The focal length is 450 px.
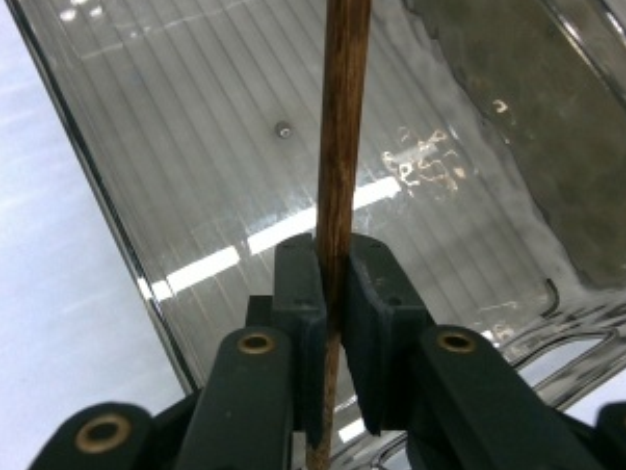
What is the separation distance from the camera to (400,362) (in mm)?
76

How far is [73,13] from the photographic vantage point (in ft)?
0.673

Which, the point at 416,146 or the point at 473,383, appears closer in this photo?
the point at 473,383

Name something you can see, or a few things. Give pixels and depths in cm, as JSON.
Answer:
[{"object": "brown wooden chopstick", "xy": [340, 196], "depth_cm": 9.1}]

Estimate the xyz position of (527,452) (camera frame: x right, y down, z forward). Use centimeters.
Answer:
(2.3, 2.4, 4.9)

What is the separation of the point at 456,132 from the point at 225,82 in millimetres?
112

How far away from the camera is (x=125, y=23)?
0.683ft

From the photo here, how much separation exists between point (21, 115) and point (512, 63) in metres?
0.205

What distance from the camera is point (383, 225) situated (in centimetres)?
20.0

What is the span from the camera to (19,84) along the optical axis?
0.192m

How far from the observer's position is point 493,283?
0.663 ft

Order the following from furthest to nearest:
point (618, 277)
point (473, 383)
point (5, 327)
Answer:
point (618, 277)
point (5, 327)
point (473, 383)

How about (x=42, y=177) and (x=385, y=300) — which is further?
(x=42, y=177)

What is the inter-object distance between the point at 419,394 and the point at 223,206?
136 mm

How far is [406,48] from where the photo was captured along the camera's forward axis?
227 mm

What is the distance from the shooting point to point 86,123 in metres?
0.191

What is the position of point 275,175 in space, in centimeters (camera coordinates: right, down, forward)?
(-1.7, -2.6, 19.9)

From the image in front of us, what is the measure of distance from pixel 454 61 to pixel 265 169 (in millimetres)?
101
